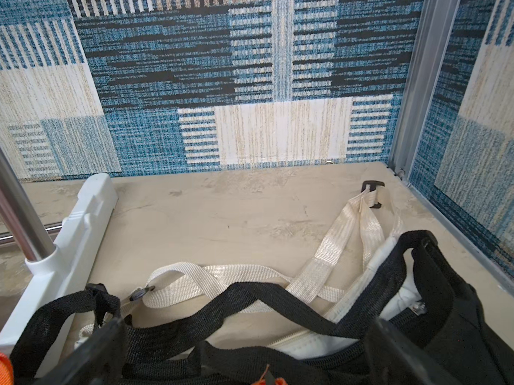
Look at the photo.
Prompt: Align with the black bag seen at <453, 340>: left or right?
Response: Right

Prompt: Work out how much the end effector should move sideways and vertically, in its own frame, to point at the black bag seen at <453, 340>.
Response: Right by 12.4 cm, down by 5.2 cm

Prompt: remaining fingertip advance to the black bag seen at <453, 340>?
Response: ~3.6 cm

